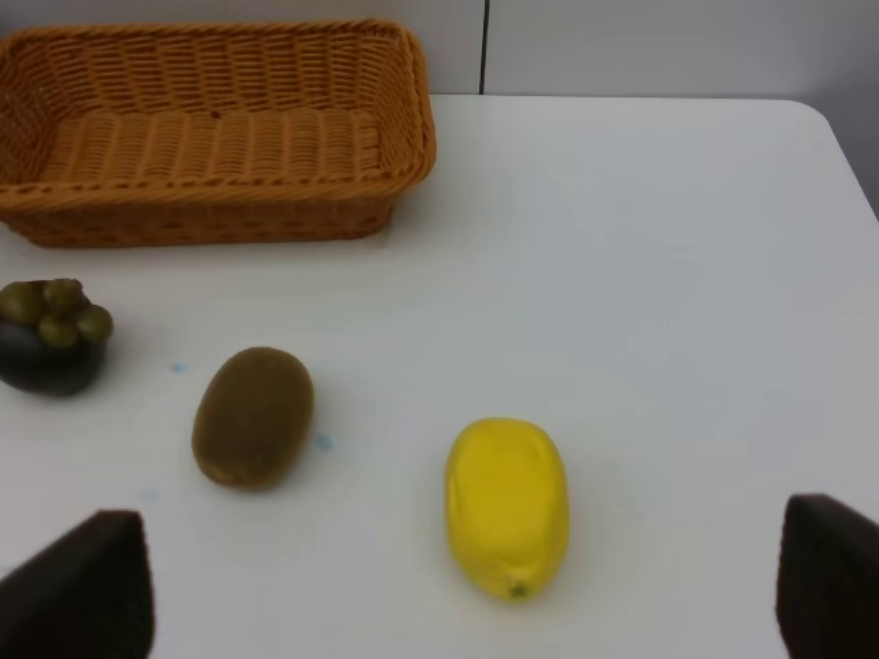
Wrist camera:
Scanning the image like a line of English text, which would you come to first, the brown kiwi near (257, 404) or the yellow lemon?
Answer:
the brown kiwi
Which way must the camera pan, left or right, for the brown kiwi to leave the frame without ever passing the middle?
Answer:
right
